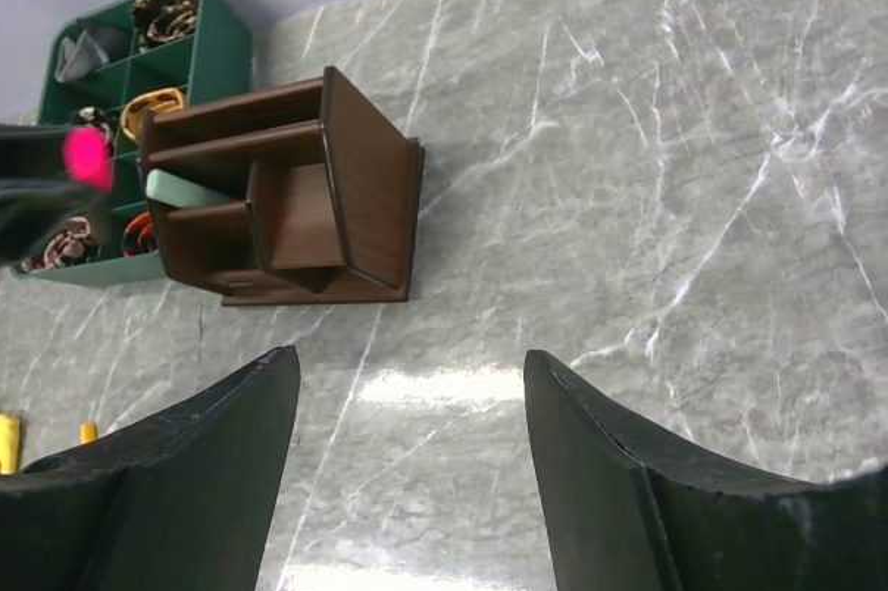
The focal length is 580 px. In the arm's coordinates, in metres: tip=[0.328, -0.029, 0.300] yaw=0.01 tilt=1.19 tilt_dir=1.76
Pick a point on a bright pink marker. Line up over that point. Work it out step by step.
Bright pink marker: pixel (86, 153)
Where the gripper would land: (599, 420)
Offset right in the picture ≈ -0.204 m
Offset up in the picture ≈ 0.125 m
Picture right, in the arm's axes = (cos(yaw), sin(yaw)) = (cos(0.01), sin(0.01)) = (1.000, 0.010)
Picture up, in the arm's axes = (-sin(yaw), cos(yaw)) = (-0.010, 1.000)
Move = offset right × picture right + offset up × picture up = -0.204 × (1.000, 0.010) + 0.125 × (-0.010, 1.000) = (-0.205, 0.123) m
Goal = tip + move = (0.328, -0.029) + (-0.205, 0.123) = (0.123, 0.094) m
Distance to move = √((-0.205)² + 0.123²) = 0.239 m
Lined up before moving (within 0.02 m)? 0.239 ≥ 0.02, so no
